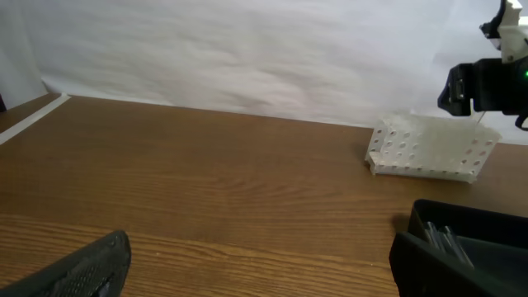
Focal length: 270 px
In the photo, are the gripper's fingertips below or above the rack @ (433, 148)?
Below.

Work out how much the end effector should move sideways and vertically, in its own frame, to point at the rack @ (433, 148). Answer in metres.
0.266 m to the right and 0.119 m down.

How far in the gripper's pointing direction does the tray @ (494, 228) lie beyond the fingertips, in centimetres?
About 19.9 cm.

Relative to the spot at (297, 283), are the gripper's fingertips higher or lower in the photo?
Higher.

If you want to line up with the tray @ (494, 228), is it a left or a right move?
Right.

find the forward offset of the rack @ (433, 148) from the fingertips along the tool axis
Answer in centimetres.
About 33.7 cm.

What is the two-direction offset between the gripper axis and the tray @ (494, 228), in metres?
0.282 m to the right and 0.161 m down.

